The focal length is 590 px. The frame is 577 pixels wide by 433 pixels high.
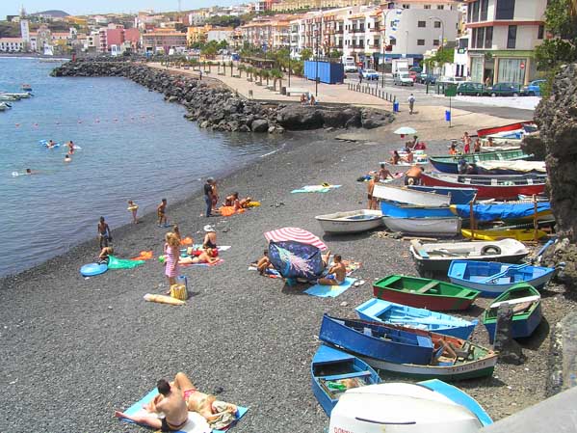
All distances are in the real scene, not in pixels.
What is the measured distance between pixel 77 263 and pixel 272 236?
7672mm

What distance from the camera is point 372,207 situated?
69.3ft

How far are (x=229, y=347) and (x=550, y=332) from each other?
248 inches

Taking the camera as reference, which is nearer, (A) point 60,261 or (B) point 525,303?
(B) point 525,303

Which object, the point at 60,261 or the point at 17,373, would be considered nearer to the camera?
the point at 17,373

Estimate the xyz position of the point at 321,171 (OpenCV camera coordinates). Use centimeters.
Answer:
(171, -236, 3076)

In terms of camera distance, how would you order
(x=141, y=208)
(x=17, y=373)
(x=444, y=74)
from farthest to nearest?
(x=444, y=74) → (x=141, y=208) → (x=17, y=373)

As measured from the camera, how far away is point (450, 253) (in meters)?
15.7

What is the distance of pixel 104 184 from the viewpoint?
1282 inches

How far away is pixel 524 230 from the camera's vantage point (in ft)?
56.0

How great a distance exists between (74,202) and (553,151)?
22.8 m

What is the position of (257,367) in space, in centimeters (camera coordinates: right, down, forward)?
(-57, 280, 1092)

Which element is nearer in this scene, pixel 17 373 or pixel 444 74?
pixel 17 373

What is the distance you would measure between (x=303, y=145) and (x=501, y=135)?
575 inches

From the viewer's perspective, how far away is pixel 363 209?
68.2 feet

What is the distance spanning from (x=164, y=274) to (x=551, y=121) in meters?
11.1

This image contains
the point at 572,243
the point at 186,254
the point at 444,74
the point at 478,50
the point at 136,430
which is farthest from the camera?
the point at 444,74

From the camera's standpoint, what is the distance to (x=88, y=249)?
21506 mm

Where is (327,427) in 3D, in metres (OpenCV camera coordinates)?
(0.60, 3.21, 8.98)

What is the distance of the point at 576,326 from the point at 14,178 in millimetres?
32280

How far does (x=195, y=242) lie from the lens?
20.4 meters

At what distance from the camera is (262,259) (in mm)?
15962

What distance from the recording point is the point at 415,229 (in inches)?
704
